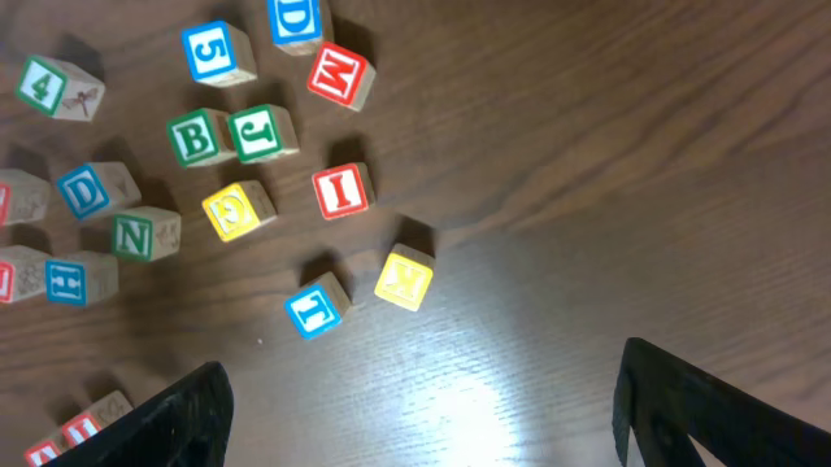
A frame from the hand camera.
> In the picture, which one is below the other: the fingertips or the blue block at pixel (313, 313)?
the fingertips
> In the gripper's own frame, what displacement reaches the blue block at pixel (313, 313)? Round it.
left by 7 cm, down by 10 cm and forward by 16 cm
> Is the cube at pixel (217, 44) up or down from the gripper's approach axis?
up
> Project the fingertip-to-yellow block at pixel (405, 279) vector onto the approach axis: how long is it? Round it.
16 cm
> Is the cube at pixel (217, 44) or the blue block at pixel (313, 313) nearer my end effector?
the blue block
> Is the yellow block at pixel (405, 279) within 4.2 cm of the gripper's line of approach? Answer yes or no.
no
